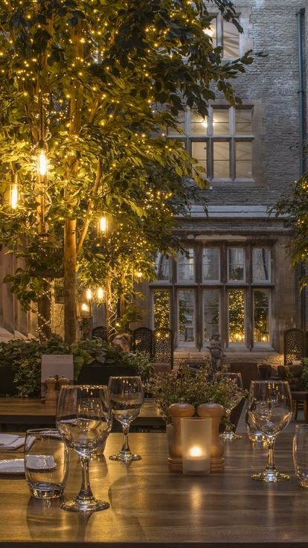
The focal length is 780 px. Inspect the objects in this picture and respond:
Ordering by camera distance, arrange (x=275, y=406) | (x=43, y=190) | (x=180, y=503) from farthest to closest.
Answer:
(x=43, y=190) → (x=275, y=406) → (x=180, y=503)

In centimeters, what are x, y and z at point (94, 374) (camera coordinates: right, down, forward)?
(-41, 70, 540)

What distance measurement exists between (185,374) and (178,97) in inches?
130

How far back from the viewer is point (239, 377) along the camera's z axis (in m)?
3.23

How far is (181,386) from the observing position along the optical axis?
214 centimetres

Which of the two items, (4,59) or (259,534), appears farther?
(4,59)

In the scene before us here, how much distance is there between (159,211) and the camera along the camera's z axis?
1112 centimetres

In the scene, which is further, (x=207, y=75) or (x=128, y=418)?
(x=207, y=75)

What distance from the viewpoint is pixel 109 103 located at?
6199 mm

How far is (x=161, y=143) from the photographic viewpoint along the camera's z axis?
6.26 meters

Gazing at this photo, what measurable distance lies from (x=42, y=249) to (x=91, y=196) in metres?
0.57

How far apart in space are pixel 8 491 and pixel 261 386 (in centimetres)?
66

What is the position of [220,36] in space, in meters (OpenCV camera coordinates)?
(1.47, -5.27, 17.34)

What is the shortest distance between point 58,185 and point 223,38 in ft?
39.4

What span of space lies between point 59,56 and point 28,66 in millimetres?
661

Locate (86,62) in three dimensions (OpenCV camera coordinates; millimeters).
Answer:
(-541, -1701, 6293)

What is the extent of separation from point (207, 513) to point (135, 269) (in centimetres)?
975

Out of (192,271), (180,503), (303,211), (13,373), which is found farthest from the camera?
(192,271)

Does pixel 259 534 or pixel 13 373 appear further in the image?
pixel 13 373

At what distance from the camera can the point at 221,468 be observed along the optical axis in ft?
6.57

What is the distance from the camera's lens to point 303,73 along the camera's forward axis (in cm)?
1731

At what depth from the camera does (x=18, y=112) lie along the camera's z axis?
6051 millimetres

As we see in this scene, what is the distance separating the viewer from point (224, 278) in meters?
16.8
